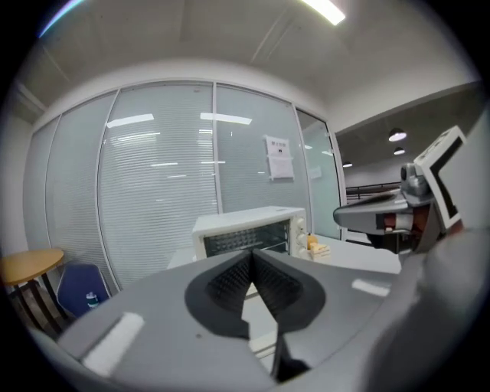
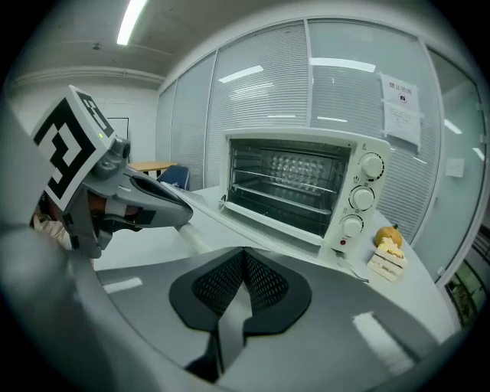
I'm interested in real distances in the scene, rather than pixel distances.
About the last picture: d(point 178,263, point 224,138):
336 mm.
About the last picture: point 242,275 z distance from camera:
96 mm.
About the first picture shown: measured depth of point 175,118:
805 mm.
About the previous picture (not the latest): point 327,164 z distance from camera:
1635 mm.
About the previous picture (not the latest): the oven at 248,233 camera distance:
593 mm.
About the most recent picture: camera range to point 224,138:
328 mm.
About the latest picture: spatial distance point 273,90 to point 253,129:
808 mm.
